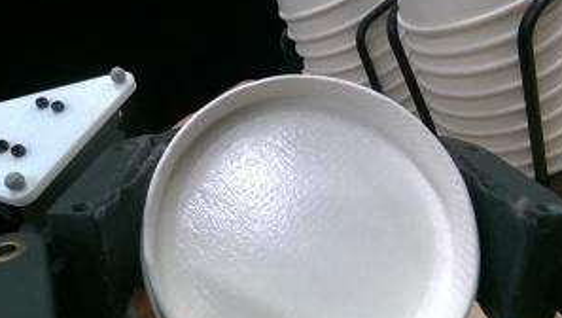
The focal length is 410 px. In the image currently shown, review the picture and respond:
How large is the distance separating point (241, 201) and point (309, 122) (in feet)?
0.075

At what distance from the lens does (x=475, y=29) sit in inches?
8.29

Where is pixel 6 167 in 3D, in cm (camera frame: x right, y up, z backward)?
(-8.6, -0.3, -12.3)

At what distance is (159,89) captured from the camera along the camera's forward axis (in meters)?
1.152

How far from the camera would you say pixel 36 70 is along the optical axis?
38.14 inches

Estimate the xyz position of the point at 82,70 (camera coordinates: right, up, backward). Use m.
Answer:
(-0.515, 0.228, -1.026)

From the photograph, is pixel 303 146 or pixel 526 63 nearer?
pixel 303 146

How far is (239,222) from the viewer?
0.275 feet

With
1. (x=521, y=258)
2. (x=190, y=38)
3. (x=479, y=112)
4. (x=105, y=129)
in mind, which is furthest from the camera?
(x=190, y=38)

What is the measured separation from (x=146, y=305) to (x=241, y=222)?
0.093m

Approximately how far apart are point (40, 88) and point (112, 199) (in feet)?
3.585

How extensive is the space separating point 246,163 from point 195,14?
1.167 meters

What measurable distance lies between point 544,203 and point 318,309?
0.043 meters

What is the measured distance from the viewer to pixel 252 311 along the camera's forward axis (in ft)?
0.258

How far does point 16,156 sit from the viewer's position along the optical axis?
0.408ft

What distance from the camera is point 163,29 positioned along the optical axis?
1112 millimetres

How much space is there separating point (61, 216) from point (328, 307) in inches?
1.99

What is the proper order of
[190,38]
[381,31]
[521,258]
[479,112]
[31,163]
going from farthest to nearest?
[190,38] → [381,31] → [479,112] → [31,163] → [521,258]

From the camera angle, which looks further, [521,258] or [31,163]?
[31,163]

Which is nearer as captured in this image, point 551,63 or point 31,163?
point 31,163

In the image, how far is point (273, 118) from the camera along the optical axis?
0.090m

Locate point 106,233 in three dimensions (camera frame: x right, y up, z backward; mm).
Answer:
(-29, -13, -68)

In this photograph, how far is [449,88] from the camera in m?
0.243
